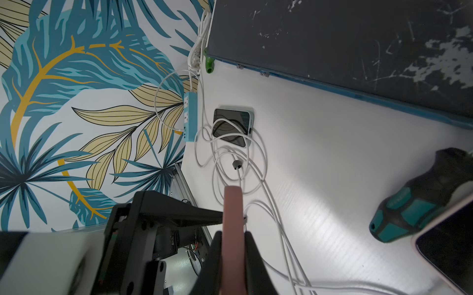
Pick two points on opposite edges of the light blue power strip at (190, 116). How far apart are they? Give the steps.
Real size ≈ 15.7 cm
Endpoints: (190, 92), (190, 141)
Size in the image = 141 - 92 = 49 px
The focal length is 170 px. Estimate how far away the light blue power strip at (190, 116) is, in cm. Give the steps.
Distance = focal length × real size / size in the image = 170 × 15.7 / 49 = 54.5 cm
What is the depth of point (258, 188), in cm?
32.1
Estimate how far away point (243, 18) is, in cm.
30.3
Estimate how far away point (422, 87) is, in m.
0.125
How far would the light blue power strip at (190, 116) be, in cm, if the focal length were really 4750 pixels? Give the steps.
Distance = focal length × real size / size in the image = 4750 × 15.7 / 49 = 1521.9 cm
